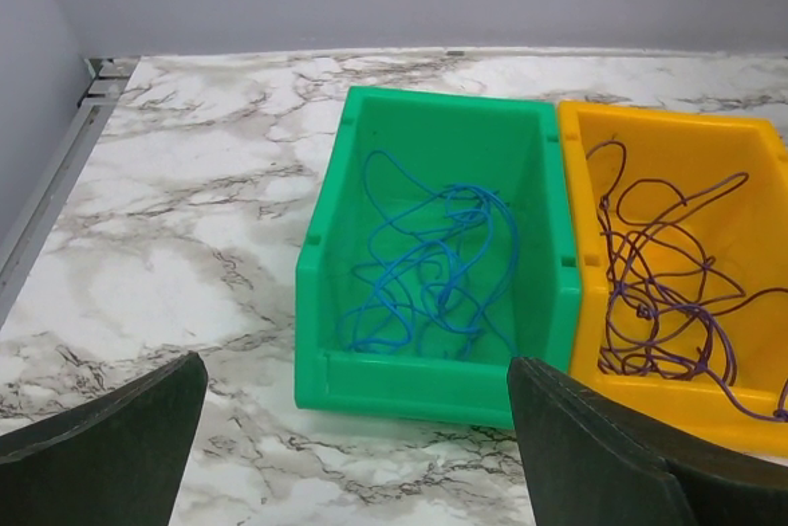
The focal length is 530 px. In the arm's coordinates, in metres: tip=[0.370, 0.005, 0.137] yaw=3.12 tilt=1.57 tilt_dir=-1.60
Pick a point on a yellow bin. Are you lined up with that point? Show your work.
Yellow bin: at (751, 230)
Going straight down, the gripper lands at: (366, 512)
Gap right in the picture ≈ 0.212 m
Gap up in the picture ≈ 0.134 m
Picture right, in the arm's axes = (cos(yaw), sin(yaw)) = (cos(3.12), sin(3.12)) = (-1.000, 0.022)
Picture up, in the arm's axes = (-sin(yaw), cos(yaw)) = (-0.022, -1.000)
Move = gap right * picture right + gap up * picture up = 0.212 * (-1.000, 0.022) + 0.134 * (-0.022, -1.000) = (-0.215, -0.129) m
New position = tip + move = (0.370, 0.005) + (-0.215, -0.129) = (0.155, -0.124) m
Distance to move = sqrt((-0.215)^2 + (-0.129)^2) = 0.251 m
Lined up (within 0.02 m)? 0.251 >= 0.02, so no
